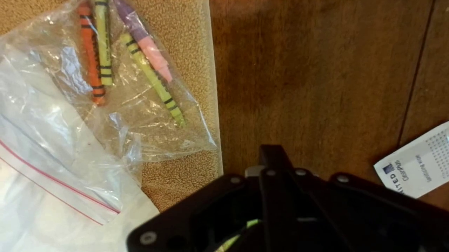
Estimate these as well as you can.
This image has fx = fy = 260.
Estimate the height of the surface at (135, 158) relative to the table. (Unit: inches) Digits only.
0.6

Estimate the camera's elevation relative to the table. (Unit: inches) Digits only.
8.5

